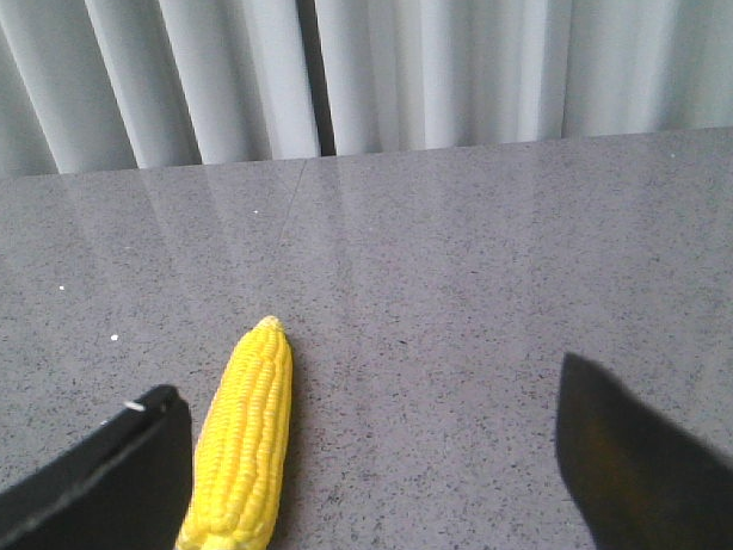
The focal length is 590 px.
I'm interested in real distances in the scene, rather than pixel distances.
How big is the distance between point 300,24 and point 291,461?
50.9 centimetres

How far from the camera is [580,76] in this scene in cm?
69.8

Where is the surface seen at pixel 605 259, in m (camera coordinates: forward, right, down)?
(0.501, 0.203, -0.013)

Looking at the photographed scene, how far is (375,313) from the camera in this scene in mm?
472

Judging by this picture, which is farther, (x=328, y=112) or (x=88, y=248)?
(x=328, y=112)

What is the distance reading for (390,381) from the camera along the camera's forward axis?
408 millimetres

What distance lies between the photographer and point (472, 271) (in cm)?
50.6

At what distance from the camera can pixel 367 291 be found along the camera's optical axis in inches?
19.60

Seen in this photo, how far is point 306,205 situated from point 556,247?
0.267 m

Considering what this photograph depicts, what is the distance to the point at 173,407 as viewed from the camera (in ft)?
0.348

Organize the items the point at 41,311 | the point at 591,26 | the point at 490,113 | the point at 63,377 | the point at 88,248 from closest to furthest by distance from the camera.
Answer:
the point at 63,377, the point at 41,311, the point at 88,248, the point at 591,26, the point at 490,113

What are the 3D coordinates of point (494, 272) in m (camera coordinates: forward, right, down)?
(0.502, 0.110, -0.002)

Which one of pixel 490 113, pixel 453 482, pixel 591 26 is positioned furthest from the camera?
pixel 490 113

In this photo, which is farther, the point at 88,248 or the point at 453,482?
the point at 88,248

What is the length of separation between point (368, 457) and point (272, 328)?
0.365ft

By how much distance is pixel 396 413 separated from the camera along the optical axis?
383 millimetres

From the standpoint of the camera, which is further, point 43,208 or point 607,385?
point 43,208

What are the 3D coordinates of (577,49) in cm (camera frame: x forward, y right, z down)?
(68.1, 24.4, -26.2)

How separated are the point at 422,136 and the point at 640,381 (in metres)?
0.448

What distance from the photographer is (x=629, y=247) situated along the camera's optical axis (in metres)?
0.513

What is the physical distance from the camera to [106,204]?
2.257 feet

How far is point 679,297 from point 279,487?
32.7 centimetres
